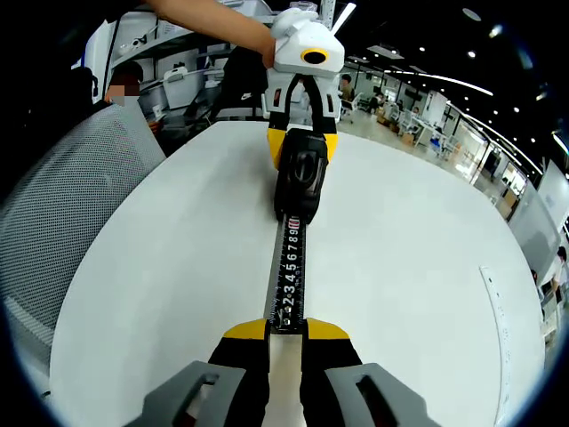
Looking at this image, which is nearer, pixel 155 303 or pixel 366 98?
pixel 155 303

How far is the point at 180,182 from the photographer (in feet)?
0.764

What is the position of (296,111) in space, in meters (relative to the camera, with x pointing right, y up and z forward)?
(0.057, 0.651, 0.912)

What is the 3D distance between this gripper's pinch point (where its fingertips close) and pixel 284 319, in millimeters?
9

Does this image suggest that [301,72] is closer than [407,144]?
Yes

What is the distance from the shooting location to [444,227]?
0.236m

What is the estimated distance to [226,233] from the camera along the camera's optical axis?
0.179m

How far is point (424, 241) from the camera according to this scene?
205mm

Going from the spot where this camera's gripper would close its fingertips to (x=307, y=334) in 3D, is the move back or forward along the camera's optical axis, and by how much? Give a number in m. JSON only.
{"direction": "back", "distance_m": 0.043}

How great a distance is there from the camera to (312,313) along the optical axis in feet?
0.438

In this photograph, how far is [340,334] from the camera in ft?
0.256

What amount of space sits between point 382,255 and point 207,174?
0.253 meters

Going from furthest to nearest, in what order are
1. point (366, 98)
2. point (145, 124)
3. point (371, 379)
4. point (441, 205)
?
point (366, 98) > point (441, 205) > point (145, 124) > point (371, 379)

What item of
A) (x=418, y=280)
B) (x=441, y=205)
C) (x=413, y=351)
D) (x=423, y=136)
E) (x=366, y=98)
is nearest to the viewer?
(x=413, y=351)

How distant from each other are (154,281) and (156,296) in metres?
0.016

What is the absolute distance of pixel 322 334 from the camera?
80 millimetres

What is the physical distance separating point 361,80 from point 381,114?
128.6 cm

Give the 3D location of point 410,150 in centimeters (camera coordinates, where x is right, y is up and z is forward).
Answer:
(248.1, 154.0, 294.9)

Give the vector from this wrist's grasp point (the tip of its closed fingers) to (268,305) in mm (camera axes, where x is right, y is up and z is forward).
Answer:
(-18, 2, 10)

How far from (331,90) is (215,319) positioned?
269mm

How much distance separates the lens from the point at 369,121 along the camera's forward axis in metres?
3.960

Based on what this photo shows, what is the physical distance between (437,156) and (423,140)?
52.2cm

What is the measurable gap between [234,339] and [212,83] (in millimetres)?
1309

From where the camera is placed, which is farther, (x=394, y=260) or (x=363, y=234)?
(x=363, y=234)

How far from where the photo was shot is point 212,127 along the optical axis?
42.1 cm

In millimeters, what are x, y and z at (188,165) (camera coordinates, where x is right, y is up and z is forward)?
(-159, 101, 267)

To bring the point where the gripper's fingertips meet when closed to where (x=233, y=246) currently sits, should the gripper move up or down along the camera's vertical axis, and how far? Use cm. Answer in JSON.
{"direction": "up", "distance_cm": 4.4}
